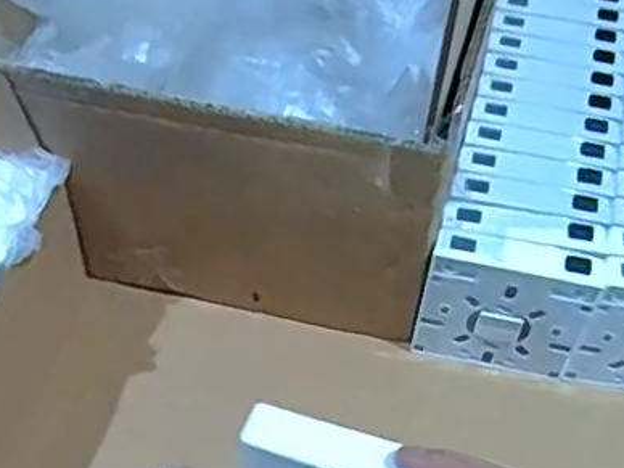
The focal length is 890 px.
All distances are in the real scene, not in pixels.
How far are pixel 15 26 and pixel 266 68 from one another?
175mm

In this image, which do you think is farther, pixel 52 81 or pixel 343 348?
pixel 343 348

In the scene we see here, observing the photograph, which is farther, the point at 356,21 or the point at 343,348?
the point at 356,21

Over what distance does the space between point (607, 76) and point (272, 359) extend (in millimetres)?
262

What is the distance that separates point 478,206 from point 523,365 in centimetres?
9.7

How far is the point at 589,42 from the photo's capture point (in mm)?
563

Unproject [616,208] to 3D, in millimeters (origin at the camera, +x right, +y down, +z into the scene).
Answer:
(162, -13, 472)

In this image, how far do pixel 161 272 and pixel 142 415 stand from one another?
83 mm

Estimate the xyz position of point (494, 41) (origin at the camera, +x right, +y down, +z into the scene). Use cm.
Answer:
(11.3, -11.9, 56.0)

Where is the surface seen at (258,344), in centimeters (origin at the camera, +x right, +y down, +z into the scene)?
(-3.1, 6.3, 50.9)

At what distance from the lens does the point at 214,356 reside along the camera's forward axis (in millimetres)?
502

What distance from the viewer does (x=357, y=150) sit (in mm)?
405

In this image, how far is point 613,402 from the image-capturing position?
1.634ft

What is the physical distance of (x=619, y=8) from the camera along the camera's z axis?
58.4cm

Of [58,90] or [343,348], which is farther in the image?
[343,348]

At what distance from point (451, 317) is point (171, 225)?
15.9cm

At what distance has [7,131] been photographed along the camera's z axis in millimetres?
446

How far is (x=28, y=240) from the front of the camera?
42.2 cm

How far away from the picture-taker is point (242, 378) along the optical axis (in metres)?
0.50

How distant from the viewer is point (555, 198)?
0.47 m

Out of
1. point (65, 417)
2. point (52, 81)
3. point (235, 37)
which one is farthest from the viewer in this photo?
point (235, 37)

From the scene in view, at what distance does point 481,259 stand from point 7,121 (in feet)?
0.80

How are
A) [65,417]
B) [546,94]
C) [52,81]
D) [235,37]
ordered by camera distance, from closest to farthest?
[52,81], [65,417], [546,94], [235,37]
